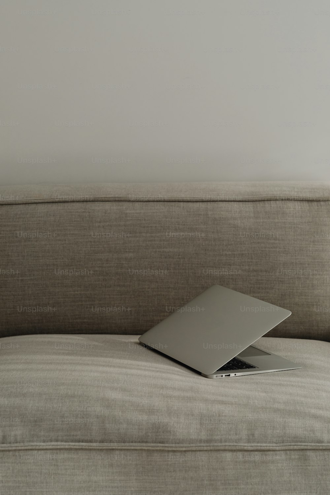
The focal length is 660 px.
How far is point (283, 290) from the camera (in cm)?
164.5
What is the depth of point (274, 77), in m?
1.914
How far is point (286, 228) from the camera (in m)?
1.656
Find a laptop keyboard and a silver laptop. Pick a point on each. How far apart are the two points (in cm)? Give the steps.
Laptop keyboard: pixel (235, 365), depth ≈ 140.6 cm
Silver laptop: pixel (220, 334), depth ≈ 144.8 cm
Gap in the image plane ≈ 6.7 cm
Depth gap = 144.8 − 140.6 = 4.2 cm
Distance = √(gap in the image plane² + depth gap²) = √(6.7² + 4.2²) = 7.9 cm
